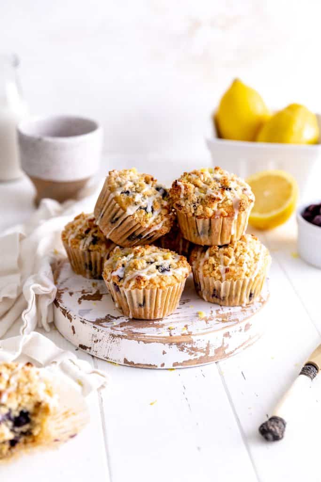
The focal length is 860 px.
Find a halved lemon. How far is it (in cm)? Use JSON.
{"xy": [272, 198], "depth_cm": 90.6}
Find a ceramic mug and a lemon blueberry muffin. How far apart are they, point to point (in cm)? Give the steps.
Ceramic mug: pixel (59, 154), depth ≈ 89.9 cm
Lemon blueberry muffin: pixel (145, 280), depth ≈ 68.1 cm
Difference across the image ≈ 15.4 cm
Depth difference = 89.9 − 68.1 = 21.8 cm
Distance = √(difference across the image² + depth difference²) = √(15.4² + 21.8²) = 26.7 cm
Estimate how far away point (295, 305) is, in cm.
78.0
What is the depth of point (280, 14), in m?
1.075
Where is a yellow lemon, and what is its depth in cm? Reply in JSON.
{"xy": [240, 113], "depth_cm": 95.5}
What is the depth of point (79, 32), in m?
1.037
